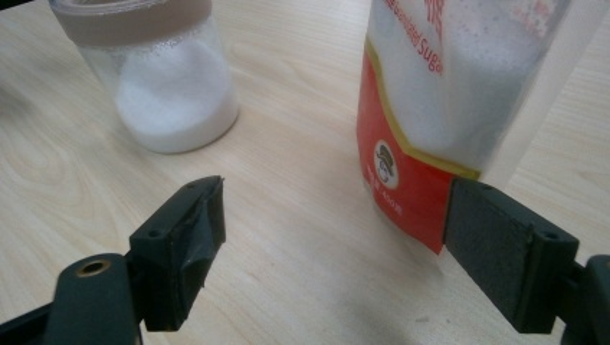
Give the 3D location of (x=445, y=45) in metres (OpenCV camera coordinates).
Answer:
(0.041, -0.037, 0.090)

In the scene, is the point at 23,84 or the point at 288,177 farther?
the point at 23,84

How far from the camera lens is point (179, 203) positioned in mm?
78

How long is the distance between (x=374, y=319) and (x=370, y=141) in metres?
0.08

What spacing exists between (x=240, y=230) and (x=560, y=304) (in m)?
0.13

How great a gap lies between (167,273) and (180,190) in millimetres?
27

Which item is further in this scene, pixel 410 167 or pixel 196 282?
pixel 410 167

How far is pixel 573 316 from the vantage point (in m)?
0.06

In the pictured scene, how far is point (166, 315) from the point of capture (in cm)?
6.6

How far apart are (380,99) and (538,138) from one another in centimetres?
13.1

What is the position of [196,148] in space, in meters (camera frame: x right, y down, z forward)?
(-0.073, -0.016, 0.211)

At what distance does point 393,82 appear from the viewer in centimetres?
12.2

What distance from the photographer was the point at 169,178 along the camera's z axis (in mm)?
196

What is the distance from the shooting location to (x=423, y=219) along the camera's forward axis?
135mm

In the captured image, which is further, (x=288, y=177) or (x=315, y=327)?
(x=288, y=177)

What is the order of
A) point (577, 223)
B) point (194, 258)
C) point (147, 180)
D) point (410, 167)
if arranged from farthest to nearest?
point (147, 180) → point (577, 223) → point (410, 167) → point (194, 258)

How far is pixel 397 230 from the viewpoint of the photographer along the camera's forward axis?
15.8 centimetres

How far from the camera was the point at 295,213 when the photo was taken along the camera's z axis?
0.558ft

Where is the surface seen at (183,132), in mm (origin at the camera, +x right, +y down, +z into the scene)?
(-77, -25, 198)

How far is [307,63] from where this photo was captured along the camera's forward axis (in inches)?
11.00

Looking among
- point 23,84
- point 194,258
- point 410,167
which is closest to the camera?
point 194,258

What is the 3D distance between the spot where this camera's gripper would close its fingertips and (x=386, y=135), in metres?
0.04

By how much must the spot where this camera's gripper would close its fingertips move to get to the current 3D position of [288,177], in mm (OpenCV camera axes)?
(-18, -4, 76)

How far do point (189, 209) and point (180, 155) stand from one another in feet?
0.48

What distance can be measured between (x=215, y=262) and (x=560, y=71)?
0.916ft

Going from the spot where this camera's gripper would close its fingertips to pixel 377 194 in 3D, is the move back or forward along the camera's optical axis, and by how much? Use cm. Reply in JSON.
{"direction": "forward", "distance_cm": 4.6}

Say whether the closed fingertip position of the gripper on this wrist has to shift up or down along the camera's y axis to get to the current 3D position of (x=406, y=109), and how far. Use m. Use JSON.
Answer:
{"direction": "up", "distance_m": 0.030}
